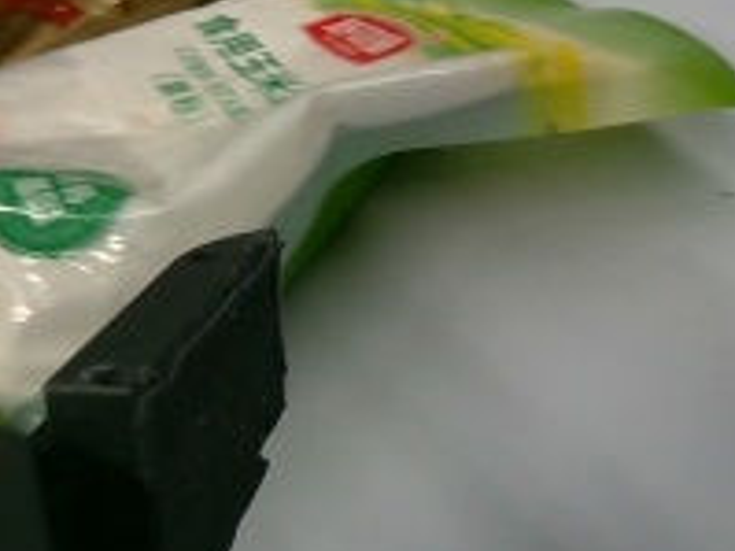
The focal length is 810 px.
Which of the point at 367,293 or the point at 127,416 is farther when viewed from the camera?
the point at 367,293

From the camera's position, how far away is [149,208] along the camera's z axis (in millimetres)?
153

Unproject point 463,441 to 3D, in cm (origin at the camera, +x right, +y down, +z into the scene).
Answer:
(2.0, 3.4, 16.5)

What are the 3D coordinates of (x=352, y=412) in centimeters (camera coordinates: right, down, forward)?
(-0.2, 2.9, 17.5)

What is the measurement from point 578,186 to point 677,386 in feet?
0.194

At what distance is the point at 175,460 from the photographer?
73 millimetres

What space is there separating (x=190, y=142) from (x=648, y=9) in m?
0.145

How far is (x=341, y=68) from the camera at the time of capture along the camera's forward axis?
0.590 feet

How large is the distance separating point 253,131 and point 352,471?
0.072m

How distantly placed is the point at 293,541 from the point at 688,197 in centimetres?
11.8

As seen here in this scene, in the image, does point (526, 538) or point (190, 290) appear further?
point (526, 538)

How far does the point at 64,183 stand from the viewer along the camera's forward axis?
0.159 m

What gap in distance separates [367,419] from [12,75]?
11.0 cm

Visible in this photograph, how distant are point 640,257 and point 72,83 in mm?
134

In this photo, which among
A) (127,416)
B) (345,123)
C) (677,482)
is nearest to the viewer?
(127,416)

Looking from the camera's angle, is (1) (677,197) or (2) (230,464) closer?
(2) (230,464)

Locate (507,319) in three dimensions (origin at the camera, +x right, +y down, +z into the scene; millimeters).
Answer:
(32, 10, 179)

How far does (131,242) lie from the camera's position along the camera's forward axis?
14.8 cm

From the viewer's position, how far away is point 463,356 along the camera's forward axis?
0.579 feet

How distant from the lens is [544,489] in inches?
6.12

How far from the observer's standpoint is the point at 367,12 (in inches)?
7.74

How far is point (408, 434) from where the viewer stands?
16.9cm

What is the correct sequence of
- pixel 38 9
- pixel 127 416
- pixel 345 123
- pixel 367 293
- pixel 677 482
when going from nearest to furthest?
pixel 127 416
pixel 677 482
pixel 345 123
pixel 367 293
pixel 38 9
